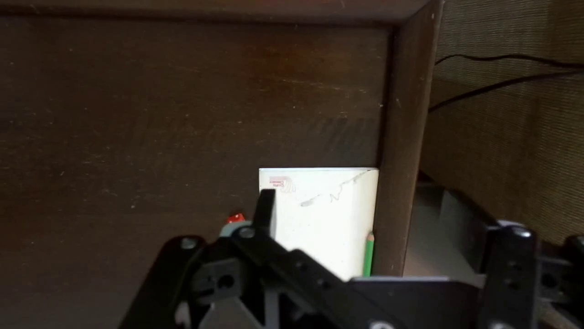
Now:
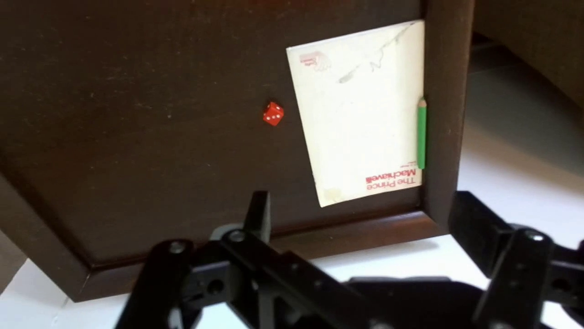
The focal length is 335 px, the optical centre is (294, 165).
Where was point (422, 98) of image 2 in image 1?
[371, 232]
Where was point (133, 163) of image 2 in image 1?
[80, 246]
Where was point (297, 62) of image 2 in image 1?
[267, 182]
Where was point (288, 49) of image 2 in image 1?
[261, 169]
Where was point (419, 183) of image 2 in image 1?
hidden
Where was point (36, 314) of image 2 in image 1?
out of view
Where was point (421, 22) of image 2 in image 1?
[376, 170]
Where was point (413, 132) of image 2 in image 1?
[360, 262]
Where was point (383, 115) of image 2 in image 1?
[335, 241]
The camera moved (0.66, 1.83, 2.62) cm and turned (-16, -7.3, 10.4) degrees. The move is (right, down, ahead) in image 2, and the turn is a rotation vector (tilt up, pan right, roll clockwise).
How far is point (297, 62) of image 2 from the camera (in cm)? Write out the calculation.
Same point in image 1: (267, 182)
Lens distortion: small
With the camera's turn undone = (267, 182) rotated by (16, 7.3, -10.4) degrees = (305, 88)
Parallax in y = 88 - 62 = 26 px
Pixels from centre = 88 - 165 = -77 px
Depth = (focal length * move down - pixels from centre * move ahead) / parallax = (335 * 1.83 - (-77) * 2.62) / 26 = (613.05 - (-201.74)) / 26 = 814.79 / 26 = 31.3 cm
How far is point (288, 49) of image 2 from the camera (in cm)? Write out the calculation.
Same point in image 1: (261, 169)
Lens distortion: small
With the camera's turn undone = (261, 169) rotated by (16, 7.3, -10.4) degrees = (296, 76)
Parallax in y = 76 - 49 = 27 px
Pixels from centre = 76 - 165 = -89 px
Depth = (focal length * move down - pixels from centre * move ahead) / parallax = (335 * 1.83 - (-89) * 2.62) / 27 = (613.05 - (-233.18)) / 27 = 846.23 / 27 = 31.3 cm
